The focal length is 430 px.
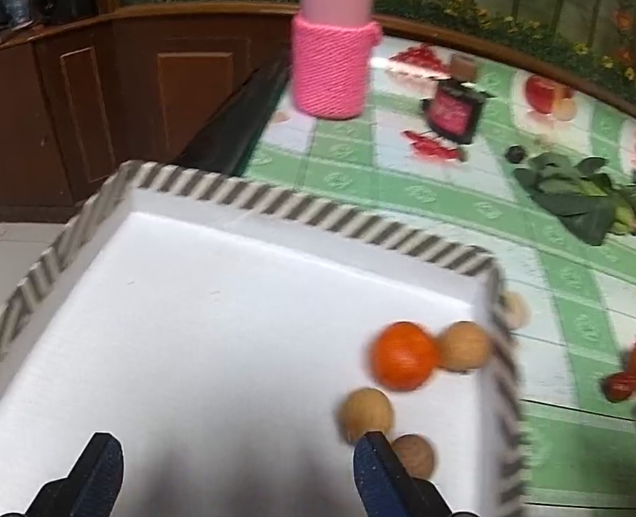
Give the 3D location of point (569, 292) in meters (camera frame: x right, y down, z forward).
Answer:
(0.194, 0.017, 0.286)

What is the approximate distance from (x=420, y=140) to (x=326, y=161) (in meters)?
0.124

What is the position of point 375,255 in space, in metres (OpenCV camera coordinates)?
(0.033, -0.002, 0.245)

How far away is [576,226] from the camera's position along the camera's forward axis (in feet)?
1.154

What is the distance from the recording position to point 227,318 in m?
0.207

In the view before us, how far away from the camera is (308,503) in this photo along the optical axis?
14.9 cm

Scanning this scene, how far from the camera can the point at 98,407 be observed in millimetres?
156

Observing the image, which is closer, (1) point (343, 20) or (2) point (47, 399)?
(2) point (47, 399)

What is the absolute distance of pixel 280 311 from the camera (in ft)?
0.713

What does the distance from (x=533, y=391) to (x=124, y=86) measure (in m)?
1.399

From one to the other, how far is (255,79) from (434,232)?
31.7 centimetres

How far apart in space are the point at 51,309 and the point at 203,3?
1.189 meters

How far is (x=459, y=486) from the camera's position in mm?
165

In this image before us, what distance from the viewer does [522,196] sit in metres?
0.376

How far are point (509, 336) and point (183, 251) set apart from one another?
0.594ft

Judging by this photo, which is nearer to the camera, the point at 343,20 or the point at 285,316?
the point at 285,316

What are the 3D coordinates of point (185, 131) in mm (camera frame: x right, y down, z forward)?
(-423, -437, 1336)

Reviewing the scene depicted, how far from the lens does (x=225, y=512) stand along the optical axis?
13.9 cm

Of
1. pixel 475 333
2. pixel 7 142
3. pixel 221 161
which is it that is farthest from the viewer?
pixel 7 142

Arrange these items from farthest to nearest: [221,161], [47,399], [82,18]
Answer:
[82,18] → [221,161] → [47,399]

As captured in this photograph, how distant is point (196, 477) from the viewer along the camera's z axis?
146 millimetres

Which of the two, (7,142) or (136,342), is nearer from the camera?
(136,342)

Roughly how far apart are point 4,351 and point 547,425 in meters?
0.274
